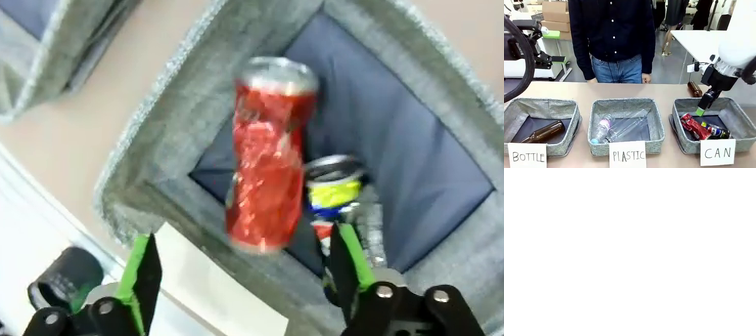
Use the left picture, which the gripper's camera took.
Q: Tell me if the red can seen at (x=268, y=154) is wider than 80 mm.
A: nope
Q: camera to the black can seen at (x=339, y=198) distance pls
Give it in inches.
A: approx. 9.9 in
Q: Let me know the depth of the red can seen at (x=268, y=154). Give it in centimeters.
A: approx. 21.9 cm
